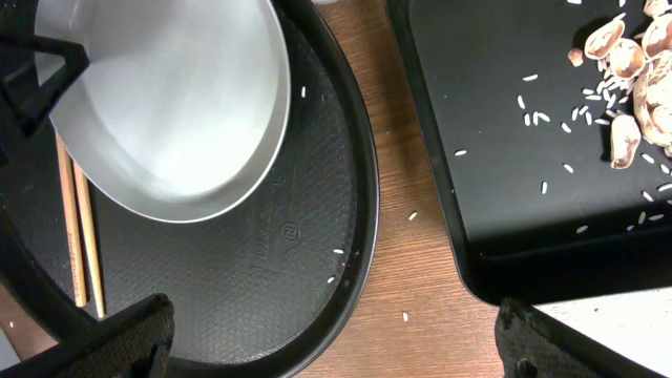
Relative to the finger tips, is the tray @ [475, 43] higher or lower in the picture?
higher

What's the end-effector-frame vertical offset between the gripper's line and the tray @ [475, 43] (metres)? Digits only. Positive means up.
0.066

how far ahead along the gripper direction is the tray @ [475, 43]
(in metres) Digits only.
0.130

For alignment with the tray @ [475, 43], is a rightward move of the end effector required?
yes

